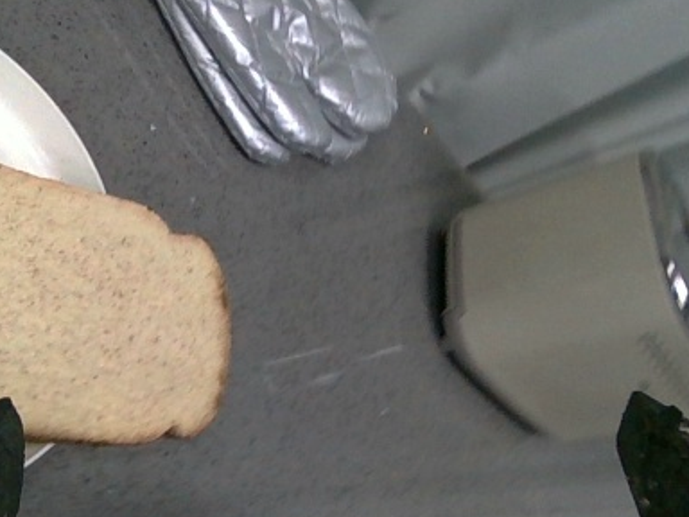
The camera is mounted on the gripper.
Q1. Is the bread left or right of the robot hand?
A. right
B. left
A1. B

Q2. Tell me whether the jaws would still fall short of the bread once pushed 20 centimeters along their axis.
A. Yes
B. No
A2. B

